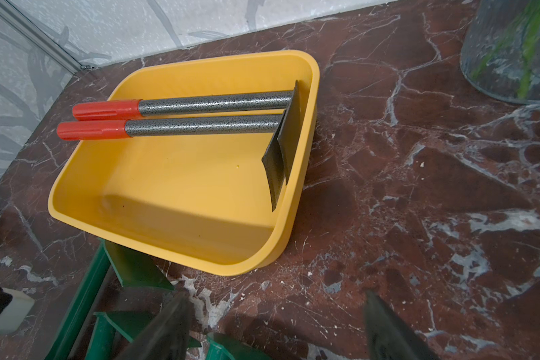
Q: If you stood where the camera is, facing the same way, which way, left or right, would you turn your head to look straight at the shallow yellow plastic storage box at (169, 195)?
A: left
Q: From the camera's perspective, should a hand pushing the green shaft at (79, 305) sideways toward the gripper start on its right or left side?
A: left
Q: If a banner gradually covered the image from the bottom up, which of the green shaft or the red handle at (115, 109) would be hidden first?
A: the green shaft
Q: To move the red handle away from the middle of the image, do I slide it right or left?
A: left
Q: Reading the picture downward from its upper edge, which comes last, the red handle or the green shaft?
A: the green shaft
